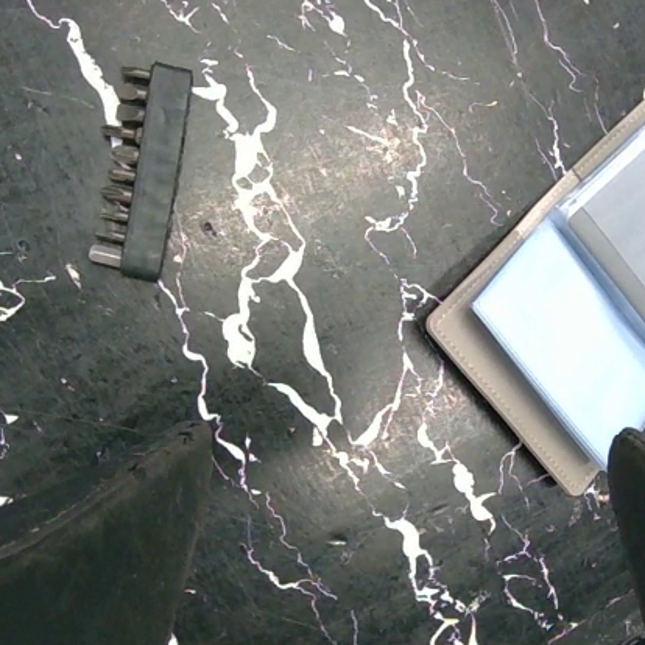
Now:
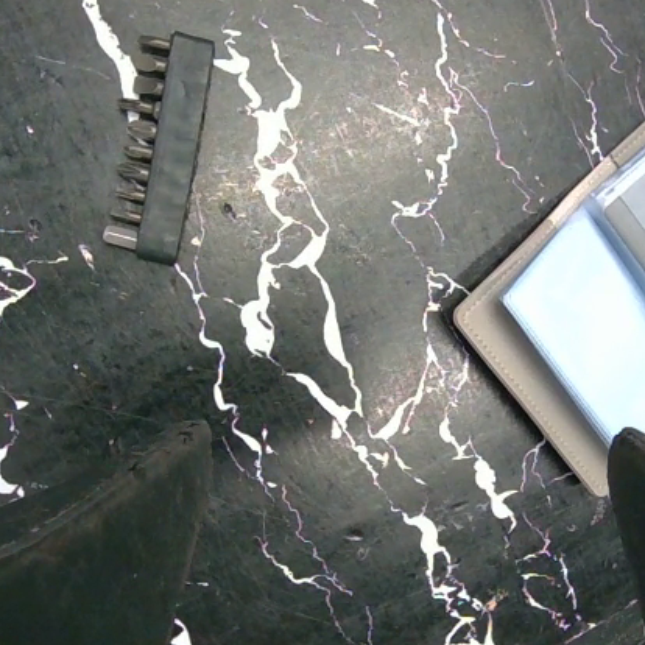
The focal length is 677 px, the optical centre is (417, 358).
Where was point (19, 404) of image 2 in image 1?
[9, 418]
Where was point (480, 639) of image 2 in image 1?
[464, 641]
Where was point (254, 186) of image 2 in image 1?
[233, 205]
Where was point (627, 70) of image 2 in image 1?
[585, 89]
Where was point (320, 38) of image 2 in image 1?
[293, 65]
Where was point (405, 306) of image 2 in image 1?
[381, 316]
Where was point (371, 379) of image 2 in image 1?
[350, 387]
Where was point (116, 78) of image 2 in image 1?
[99, 107]
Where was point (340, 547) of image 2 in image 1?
[324, 552]
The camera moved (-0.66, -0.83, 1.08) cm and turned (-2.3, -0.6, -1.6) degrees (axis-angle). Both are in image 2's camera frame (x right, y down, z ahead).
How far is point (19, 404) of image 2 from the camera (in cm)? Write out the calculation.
Match in image 1: (9, 418)
Lens distortion: small
With the camera's turn undone = (9, 418) rotated by (2.3, 0.6, 1.6) degrees = (18, 379)
Parallax in y = 379 - 404 = -25 px
Pixels from centre = 379 - 358 = 21 px
Depth = (focal length × move down - pixels from centre × move ahead) / parallax = (677 × (-0.83) - 21 × 1.08) / (-25) = (-561.91 - 22.68) / (-25) = -584.59 / (-25) = 23.4 cm
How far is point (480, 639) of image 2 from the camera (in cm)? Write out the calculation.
Match in image 1: (464, 641)
Lens distortion: small
With the camera's turn undone = (464, 641) rotated by (2.3, 0.6, 1.6) degrees = (463, 611)
Parallax in y = 611 - 639 = -28 px
Pixels from centre = 611 - 358 = 253 px
Depth = (focal length × move down - pixels from centre × move ahead) / parallax = (677 × (-0.83) - 253 × 1.08) / (-28) = (-561.91 - 273.24) / (-28) = -835.15 / (-28) = 29.8 cm
